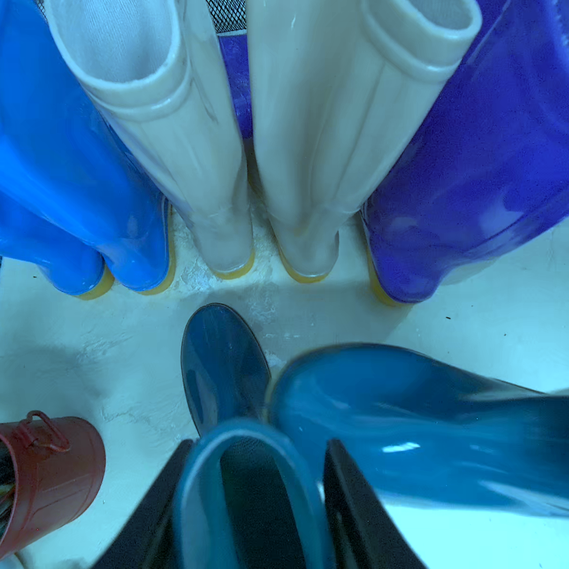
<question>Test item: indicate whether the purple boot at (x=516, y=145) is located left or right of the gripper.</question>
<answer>right</answer>
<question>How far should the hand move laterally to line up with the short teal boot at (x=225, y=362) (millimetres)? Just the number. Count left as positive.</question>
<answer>37</answer>
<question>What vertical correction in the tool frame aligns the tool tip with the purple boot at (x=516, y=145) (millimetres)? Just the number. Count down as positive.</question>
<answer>-72</answer>
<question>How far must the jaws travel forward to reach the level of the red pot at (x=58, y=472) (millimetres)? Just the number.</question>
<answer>100</answer>
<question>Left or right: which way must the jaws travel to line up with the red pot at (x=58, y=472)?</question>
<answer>left</answer>
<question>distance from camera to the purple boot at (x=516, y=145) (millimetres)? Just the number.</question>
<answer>138</answer>
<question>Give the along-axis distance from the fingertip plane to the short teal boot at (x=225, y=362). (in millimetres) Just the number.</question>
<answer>173</answer>
